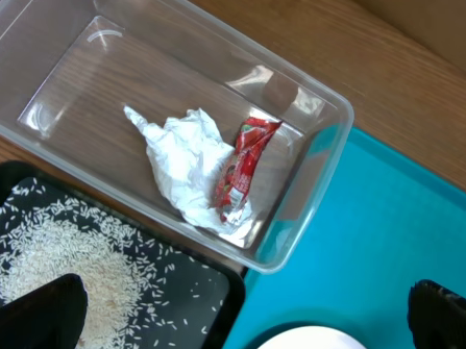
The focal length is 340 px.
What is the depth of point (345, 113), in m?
0.324
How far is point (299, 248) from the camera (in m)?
0.397
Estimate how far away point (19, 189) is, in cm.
34.5
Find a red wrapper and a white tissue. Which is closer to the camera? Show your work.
Red wrapper: pixel (259, 129), depth: about 39.2 cm
White tissue: pixel (189, 152), depth: about 34.6 cm
Depths: 34.6 < 39.2
Answer: white tissue
